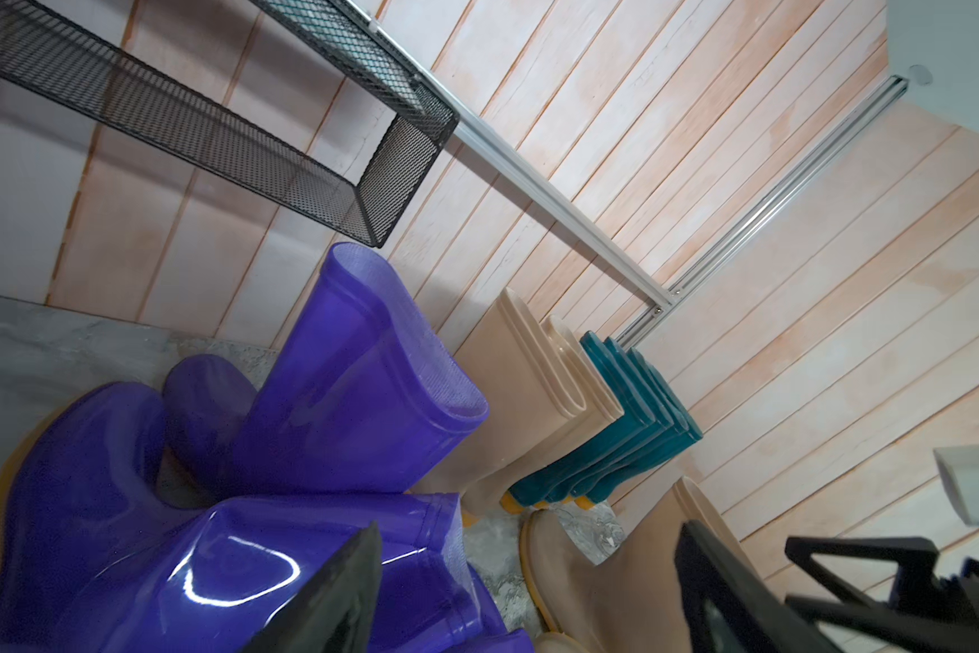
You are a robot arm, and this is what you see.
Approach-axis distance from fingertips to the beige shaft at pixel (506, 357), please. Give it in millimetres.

Close to 287 mm.

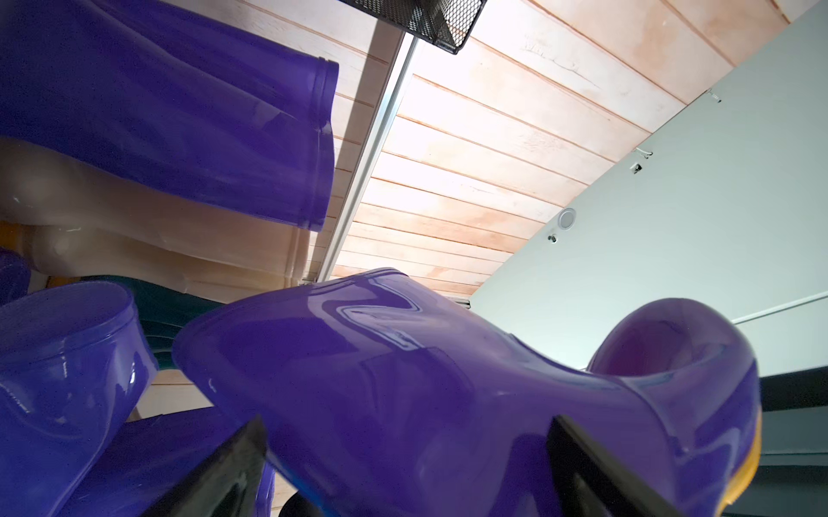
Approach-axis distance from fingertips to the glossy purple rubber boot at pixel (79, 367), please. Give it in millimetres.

Close to 58 mm.

